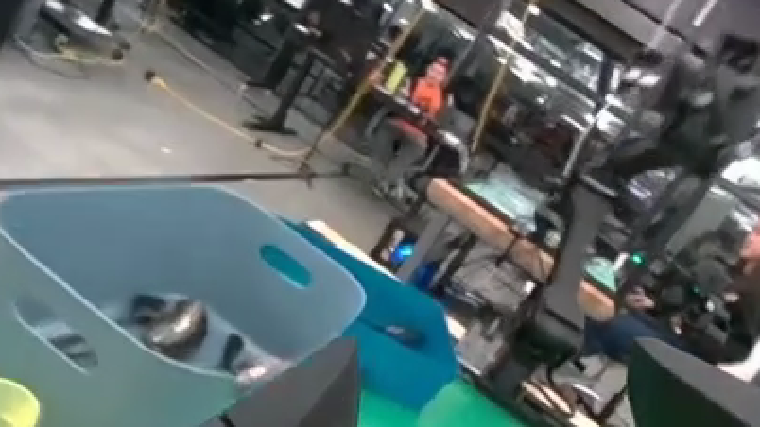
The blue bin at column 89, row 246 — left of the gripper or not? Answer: yes
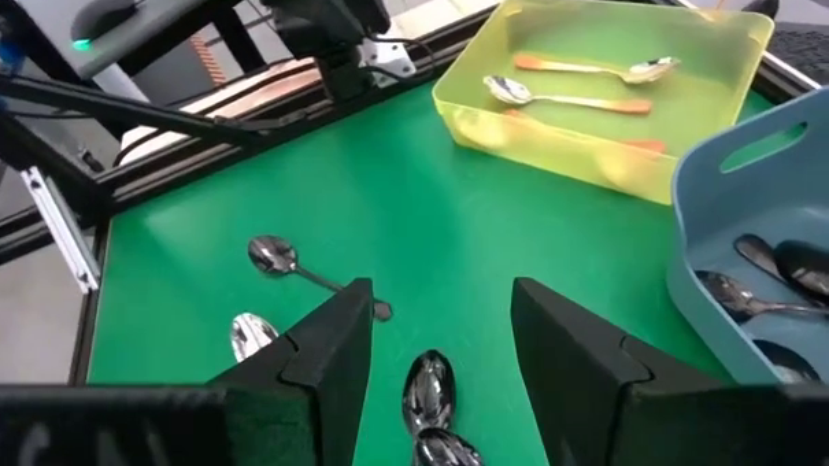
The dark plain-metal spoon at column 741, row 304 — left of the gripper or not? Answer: no
